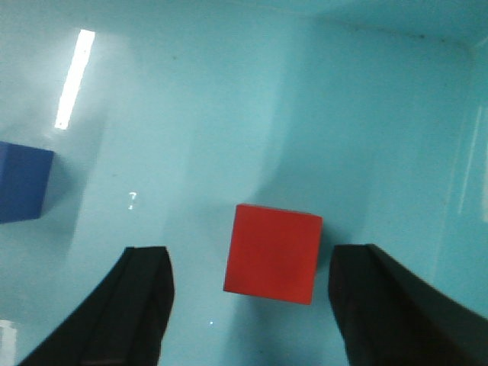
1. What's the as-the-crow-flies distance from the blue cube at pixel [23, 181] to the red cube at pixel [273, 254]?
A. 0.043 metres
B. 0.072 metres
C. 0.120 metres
C
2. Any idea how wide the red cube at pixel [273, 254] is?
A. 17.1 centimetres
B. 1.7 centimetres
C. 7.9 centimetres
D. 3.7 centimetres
D
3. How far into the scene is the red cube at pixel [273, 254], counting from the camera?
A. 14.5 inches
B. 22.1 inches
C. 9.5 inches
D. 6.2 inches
D
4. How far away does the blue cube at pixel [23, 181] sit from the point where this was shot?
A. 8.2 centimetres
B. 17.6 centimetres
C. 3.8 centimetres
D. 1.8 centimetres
B
